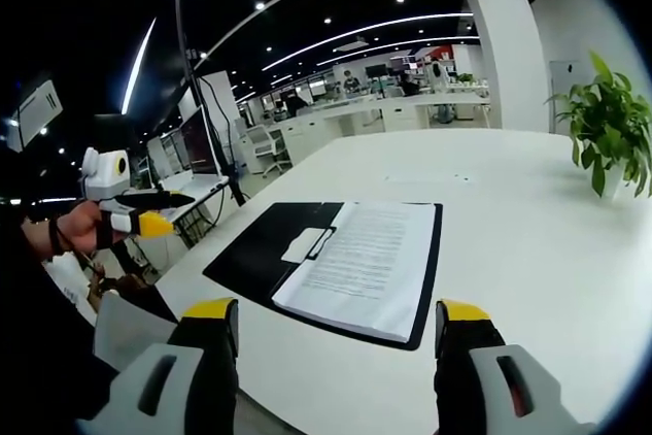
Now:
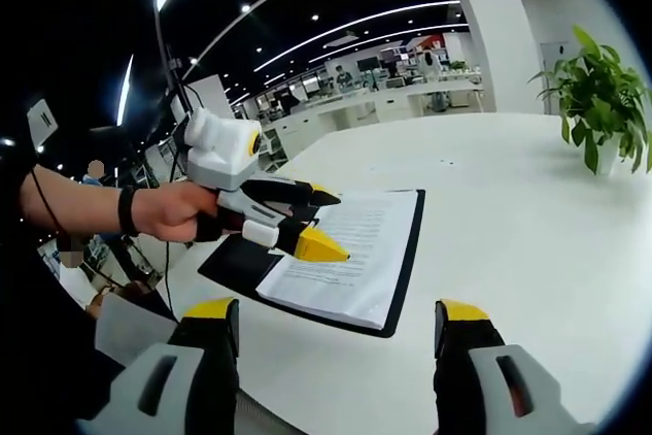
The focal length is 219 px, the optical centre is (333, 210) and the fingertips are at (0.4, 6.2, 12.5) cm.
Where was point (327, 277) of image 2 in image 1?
[349, 289]
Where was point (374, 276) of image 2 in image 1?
[398, 290]
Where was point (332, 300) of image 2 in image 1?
[357, 313]
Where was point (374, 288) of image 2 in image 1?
[400, 302]
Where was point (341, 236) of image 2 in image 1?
[362, 247]
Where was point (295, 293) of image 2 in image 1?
[315, 304]
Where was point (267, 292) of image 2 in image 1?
[284, 301]
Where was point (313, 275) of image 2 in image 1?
[335, 287]
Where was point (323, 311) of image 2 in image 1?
[348, 324]
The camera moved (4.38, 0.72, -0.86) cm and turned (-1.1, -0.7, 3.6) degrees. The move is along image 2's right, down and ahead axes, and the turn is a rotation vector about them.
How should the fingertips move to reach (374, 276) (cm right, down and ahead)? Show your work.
Same point in image 1: (398, 290)
Lens distortion: too large to triangulate
Depth by eye ≈ 28.7 cm
Right of the camera ≈ 5.7 cm
Down from the camera ≈ 9.2 cm
Offset = (right, down, depth) - fingertips = (5.7, 9.2, 28.7) - (0.4, 6.2, 12.5) = (5.3, 3.0, 16.2) cm
Between the fingers? no
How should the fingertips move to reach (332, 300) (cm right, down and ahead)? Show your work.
Same point in image 1: (357, 313)
Lens distortion: too large to triangulate
Depth by eye ≈ 27.3 cm
Right of the camera ≈ -0.1 cm
Down from the camera ≈ 12.0 cm
Offset = (right, down, depth) - fingertips = (-0.1, 12.0, 27.3) - (0.4, 6.2, 12.5) = (-0.5, 5.8, 14.8) cm
Between the fingers? no
